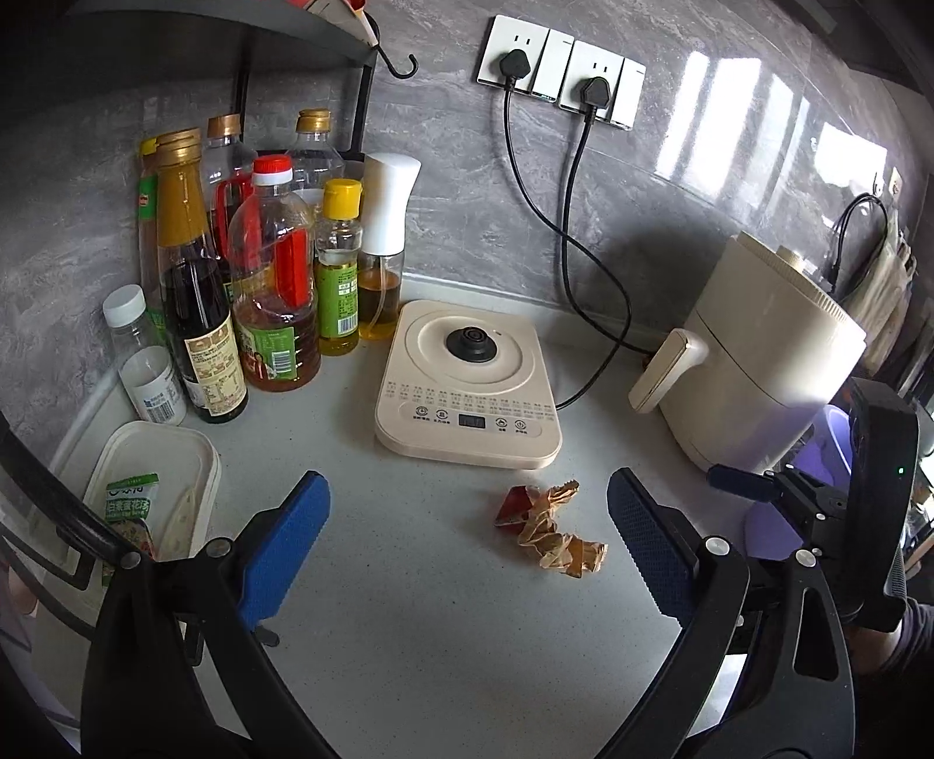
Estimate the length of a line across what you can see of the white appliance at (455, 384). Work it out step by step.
Real size ≈ 16.8 cm
Edge pixels: (385, 372), (553, 402)
Size in pixels = √((553 − 385)² + (402 − 372)²) = 171 px
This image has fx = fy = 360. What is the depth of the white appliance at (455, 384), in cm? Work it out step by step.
Depth = focal length × real size ÷ size in pixels = 360 × 16.8 ÷ 171 = 35.4 cm
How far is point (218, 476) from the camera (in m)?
0.229
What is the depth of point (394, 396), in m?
0.314
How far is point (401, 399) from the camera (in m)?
0.313
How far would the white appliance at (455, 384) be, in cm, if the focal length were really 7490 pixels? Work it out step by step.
Depth = focal length × real size ÷ size in pixels = 7490 × 16.8 ÷ 171 = 735.9 cm
